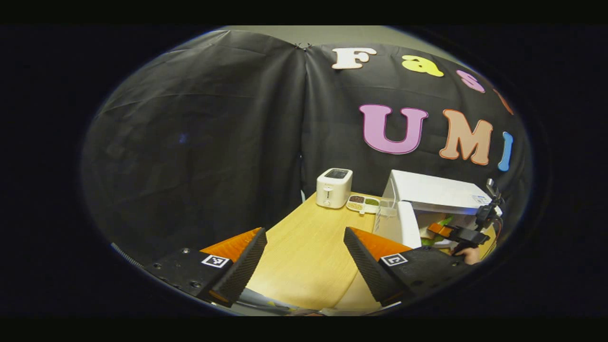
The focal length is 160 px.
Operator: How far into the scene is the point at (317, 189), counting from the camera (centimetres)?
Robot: 62 centimetres
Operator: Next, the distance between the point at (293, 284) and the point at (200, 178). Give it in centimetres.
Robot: 48 centimetres
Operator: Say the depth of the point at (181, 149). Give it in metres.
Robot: 0.37 metres
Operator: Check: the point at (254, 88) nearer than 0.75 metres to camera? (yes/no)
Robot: Yes
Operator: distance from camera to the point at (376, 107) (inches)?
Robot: 23 inches
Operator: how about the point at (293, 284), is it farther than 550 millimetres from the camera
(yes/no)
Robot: No
